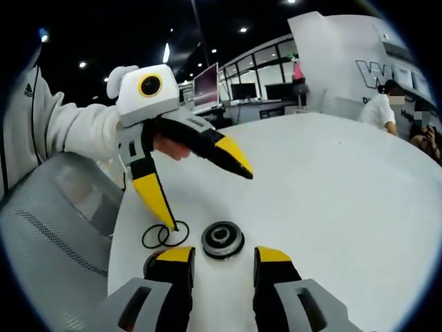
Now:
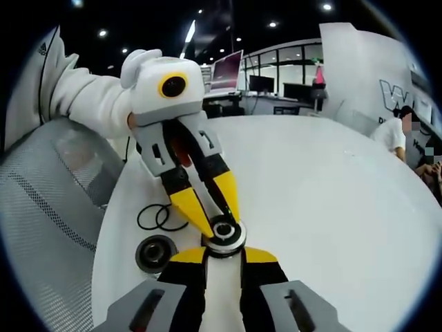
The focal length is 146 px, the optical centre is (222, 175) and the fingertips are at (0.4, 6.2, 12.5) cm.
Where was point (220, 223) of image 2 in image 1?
[218, 228]
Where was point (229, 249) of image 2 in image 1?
[228, 250]
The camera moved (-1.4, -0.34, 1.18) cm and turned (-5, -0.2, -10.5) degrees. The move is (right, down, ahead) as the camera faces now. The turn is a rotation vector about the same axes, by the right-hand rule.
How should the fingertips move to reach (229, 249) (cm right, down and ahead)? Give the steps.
Match in image 1: (228, 250)
Lens distortion: too large to triangulate
Estimated depth ~ 11.2 cm
Right of the camera ~ 0.6 cm
Down from the camera ~ 6.2 cm
Offset = (right, down, depth) - fingertips = (0.6, 6.2, 11.2) - (0.4, 6.2, 12.5) = (0.2, 0.0, -1.3) cm
Would closing now pinch that exact spot? yes
